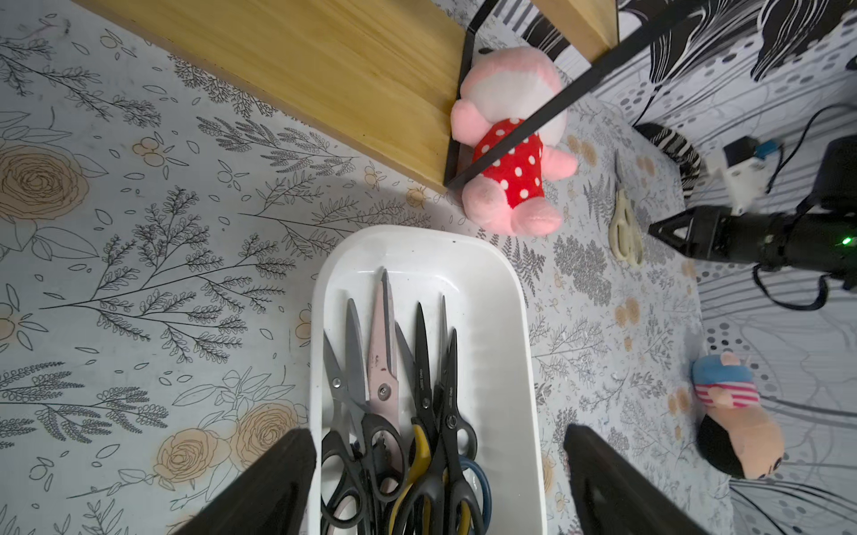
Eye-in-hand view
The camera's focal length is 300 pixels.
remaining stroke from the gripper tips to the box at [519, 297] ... 15.1 cm
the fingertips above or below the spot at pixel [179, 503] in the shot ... above
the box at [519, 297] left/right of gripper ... right
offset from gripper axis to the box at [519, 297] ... right 7.1 cm / down 4.4 cm
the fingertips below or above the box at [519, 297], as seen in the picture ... below
